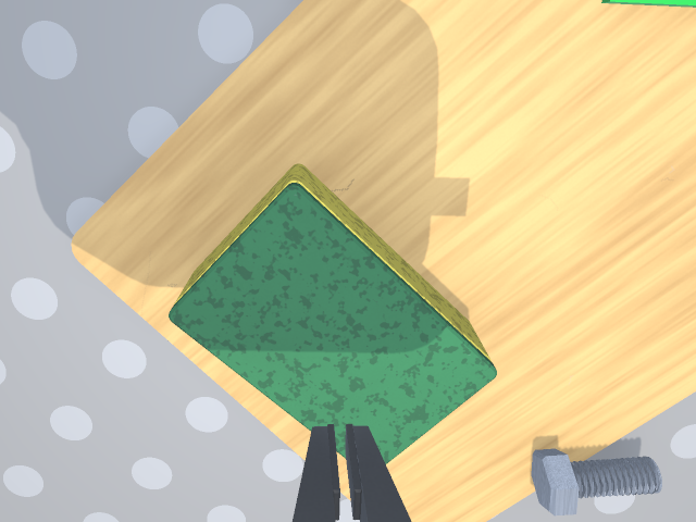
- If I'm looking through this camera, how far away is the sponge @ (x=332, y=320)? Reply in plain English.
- The sponge @ (x=332, y=320) appears at a camera distance of 18.5 cm.
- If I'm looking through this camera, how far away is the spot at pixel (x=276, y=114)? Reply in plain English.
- The spot at pixel (x=276, y=114) appears at a camera distance of 19.8 cm.
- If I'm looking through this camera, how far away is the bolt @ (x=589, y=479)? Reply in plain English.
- The bolt @ (x=589, y=479) appears at a camera distance of 24.4 cm.
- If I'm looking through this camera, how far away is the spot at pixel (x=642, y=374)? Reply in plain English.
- The spot at pixel (x=642, y=374) appears at a camera distance of 24.6 cm.
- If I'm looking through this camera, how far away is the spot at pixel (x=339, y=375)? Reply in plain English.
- The spot at pixel (x=339, y=375) appears at a camera distance of 19.3 cm.
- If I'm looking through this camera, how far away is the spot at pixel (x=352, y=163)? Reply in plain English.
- The spot at pixel (x=352, y=163) appears at a camera distance of 20.6 cm.
